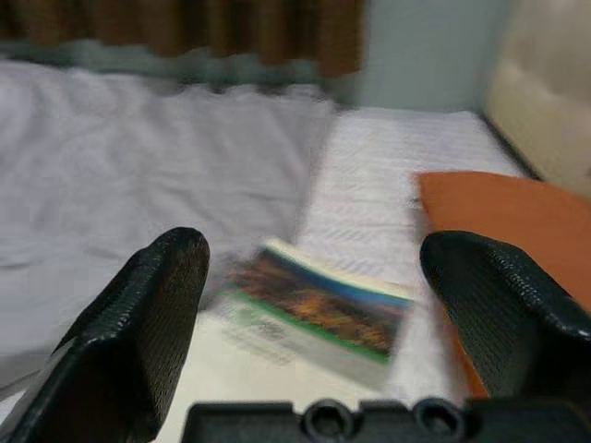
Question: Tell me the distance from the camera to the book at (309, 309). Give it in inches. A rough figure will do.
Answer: 17 inches

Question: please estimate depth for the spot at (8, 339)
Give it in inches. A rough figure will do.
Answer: 13 inches

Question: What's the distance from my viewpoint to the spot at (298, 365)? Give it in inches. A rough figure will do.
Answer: 15 inches

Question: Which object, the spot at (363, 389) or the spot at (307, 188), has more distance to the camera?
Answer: the spot at (307, 188)

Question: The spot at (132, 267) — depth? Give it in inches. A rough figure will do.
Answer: 3 inches

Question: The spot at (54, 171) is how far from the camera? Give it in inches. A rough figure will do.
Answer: 26 inches

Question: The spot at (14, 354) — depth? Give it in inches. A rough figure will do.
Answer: 13 inches

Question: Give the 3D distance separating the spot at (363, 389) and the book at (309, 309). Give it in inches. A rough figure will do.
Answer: 4 inches

